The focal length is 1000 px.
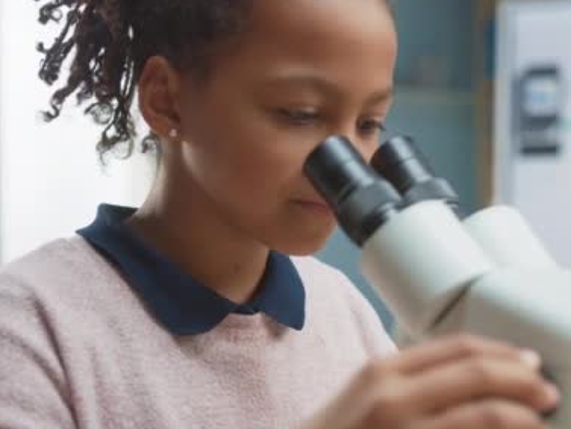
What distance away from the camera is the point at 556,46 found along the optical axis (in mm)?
3485

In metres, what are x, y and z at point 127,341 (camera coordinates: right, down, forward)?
(-0.12, 0.10, 0.78)

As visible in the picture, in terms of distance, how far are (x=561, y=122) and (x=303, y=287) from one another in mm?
2727

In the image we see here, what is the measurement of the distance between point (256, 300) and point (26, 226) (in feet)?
11.7

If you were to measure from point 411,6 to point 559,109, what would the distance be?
1487mm

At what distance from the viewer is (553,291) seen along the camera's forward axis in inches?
20.0

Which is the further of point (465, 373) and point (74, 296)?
point (74, 296)

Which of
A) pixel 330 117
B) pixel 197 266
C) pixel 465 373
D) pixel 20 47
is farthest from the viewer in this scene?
pixel 20 47

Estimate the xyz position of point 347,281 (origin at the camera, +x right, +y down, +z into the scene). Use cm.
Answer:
(7, 7, 106)

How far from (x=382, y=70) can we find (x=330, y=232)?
13 centimetres

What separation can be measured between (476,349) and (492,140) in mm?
4197

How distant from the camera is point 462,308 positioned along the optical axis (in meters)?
0.54

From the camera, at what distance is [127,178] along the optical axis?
418 centimetres

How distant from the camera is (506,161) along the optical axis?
3.55 metres

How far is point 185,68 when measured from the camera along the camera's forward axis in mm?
788

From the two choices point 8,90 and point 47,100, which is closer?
point 47,100

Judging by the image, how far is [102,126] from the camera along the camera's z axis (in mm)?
969

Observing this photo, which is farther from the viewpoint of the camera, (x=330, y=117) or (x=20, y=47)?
(x=20, y=47)

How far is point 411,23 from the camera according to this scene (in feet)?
15.7

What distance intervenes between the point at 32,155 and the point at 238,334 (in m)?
3.58

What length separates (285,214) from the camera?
728 mm

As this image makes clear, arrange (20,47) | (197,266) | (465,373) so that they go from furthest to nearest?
(20,47) → (197,266) → (465,373)

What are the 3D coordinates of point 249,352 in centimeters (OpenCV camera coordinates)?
(-3, 12, 84)
